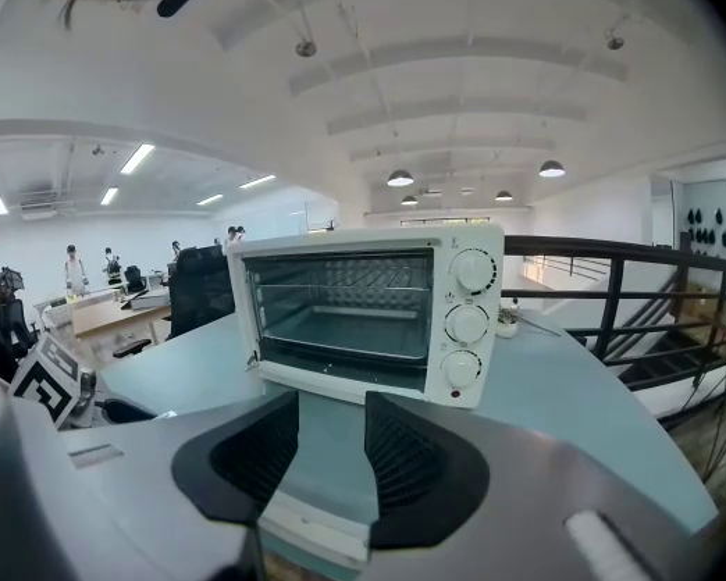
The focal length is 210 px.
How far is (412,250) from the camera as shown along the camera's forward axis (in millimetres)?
259

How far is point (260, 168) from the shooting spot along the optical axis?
7.664 ft

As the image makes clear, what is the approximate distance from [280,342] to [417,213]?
6050 millimetres

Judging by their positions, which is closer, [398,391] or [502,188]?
[398,391]

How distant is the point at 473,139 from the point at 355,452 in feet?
18.749

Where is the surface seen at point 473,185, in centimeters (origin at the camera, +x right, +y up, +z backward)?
(300.9, 276.6, -504.6)

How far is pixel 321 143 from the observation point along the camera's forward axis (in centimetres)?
369.2

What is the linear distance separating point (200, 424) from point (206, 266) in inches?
53.60

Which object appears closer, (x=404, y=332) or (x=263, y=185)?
(x=404, y=332)

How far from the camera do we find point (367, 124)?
3.433 metres

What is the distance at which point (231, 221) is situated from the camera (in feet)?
15.798

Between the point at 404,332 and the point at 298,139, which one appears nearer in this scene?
the point at 404,332

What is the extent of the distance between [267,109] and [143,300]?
2.898 m

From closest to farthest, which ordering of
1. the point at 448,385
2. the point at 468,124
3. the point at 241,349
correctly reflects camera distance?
the point at 448,385 → the point at 241,349 → the point at 468,124

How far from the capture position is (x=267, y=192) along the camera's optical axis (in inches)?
185.05

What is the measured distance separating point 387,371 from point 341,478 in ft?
0.580

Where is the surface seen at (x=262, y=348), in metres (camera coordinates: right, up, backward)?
(-0.198, -0.116, -0.377)

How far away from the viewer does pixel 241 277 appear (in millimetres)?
337

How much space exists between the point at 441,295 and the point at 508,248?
0.701 meters

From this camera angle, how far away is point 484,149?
4011 mm

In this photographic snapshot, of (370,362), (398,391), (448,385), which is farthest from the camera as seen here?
(370,362)

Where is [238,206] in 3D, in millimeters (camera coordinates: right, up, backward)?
(-3269, 2284, -4757)

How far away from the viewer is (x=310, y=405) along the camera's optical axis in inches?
12.17
